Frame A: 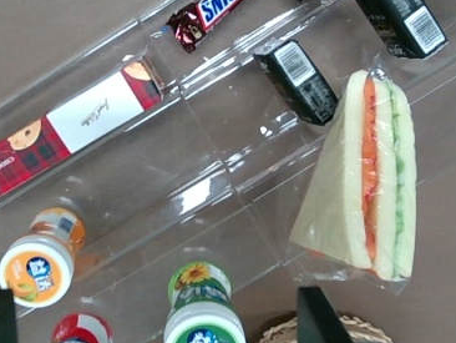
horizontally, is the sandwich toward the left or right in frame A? right
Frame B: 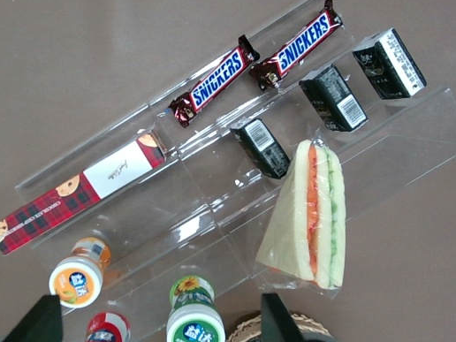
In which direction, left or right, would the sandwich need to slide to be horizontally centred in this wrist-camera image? left
